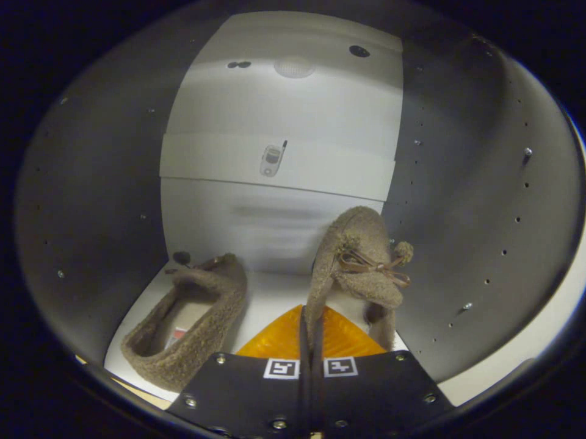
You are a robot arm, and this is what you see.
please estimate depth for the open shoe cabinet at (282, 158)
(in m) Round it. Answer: 0.28 meters
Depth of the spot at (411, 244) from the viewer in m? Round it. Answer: 0.22 meters
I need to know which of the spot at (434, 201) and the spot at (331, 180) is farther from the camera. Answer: The spot at (331, 180)
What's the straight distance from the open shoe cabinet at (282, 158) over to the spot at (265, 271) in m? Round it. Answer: 0.21 meters
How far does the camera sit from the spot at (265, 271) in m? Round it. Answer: 0.34 meters
